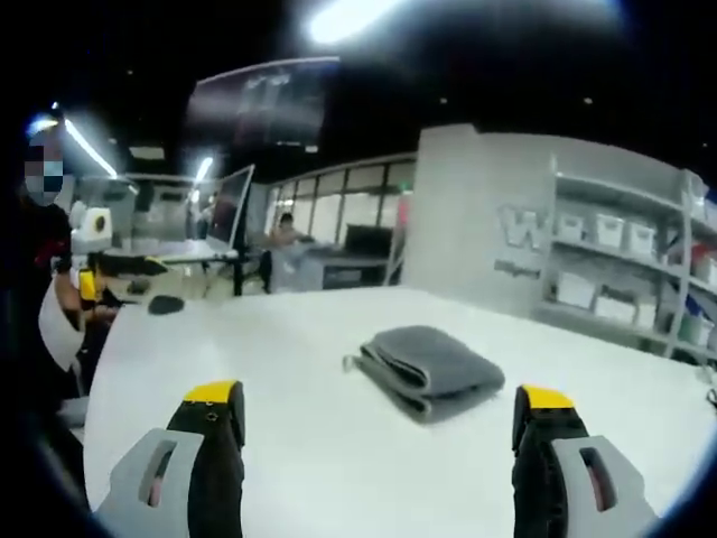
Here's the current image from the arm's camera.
Find the distance between the surface at (348, 413) and the camera. In feet, please.
0.8 ft
At what distance from the camera does the surface at (418, 82) appear? In feet, please.
6.2 ft
Distance of the surface at (408, 272) from the lens? In feet, please.
9.8 ft
